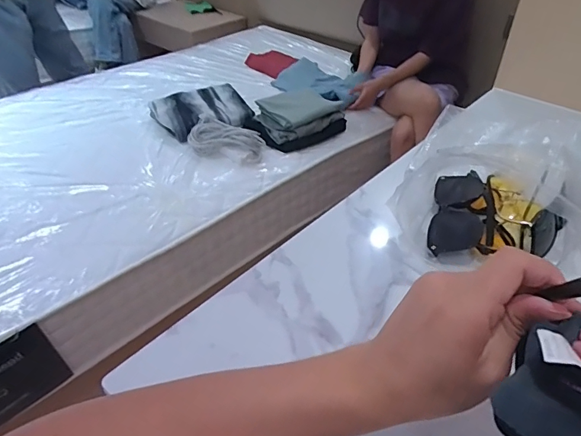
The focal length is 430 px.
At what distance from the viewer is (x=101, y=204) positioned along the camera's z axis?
47.36 inches

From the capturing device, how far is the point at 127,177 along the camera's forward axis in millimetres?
1592

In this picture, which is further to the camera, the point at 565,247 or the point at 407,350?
the point at 565,247

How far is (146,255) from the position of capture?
1.091 metres

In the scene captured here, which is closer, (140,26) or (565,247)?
(565,247)

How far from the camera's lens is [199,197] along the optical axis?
1.228 metres

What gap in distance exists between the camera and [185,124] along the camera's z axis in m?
1.443

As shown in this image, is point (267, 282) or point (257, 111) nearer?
point (267, 282)

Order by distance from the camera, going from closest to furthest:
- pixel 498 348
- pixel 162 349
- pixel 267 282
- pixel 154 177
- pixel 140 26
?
pixel 498 348, pixel 162 349, pixel 267 282, pixel 154 177, pixel 140 26

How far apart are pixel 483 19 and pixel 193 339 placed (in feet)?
6.223

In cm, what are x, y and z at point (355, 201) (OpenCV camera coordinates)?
(8.1, -1.9, 52.2)

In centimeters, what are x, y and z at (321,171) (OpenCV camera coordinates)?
(10.8, -15.8, 147.3)

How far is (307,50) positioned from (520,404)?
7.142ft

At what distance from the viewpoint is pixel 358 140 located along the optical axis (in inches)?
62.13

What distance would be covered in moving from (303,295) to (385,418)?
0.571ft

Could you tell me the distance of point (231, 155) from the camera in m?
1.364

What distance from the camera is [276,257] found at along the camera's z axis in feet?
1.469

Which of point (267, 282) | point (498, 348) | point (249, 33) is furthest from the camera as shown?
point (249, 33)

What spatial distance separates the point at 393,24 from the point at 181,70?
0.939m

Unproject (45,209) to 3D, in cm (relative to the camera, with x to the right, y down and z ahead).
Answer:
(-66.2, -2.1, 120.6)

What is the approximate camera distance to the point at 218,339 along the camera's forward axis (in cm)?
37.8

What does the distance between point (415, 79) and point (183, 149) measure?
92.9 cm

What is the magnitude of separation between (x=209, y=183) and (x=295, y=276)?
904 millimetres
